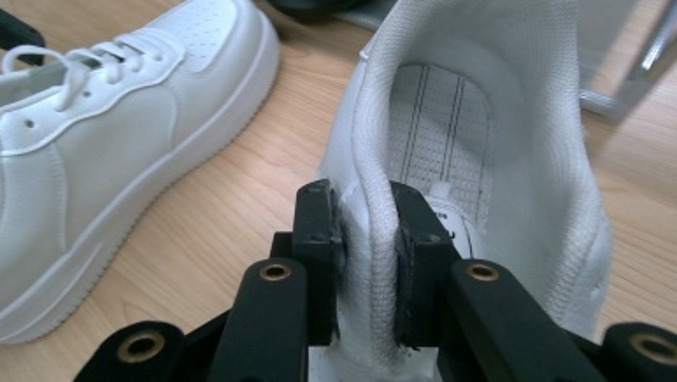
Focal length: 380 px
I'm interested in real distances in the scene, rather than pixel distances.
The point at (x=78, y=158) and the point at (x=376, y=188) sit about 17.7 centimetres from each other.
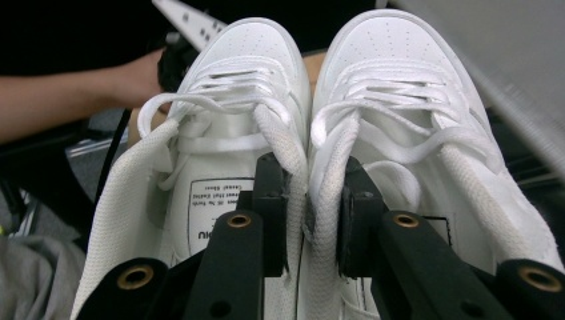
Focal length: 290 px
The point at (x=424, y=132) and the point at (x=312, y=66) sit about 44.5 centimetres from each other.
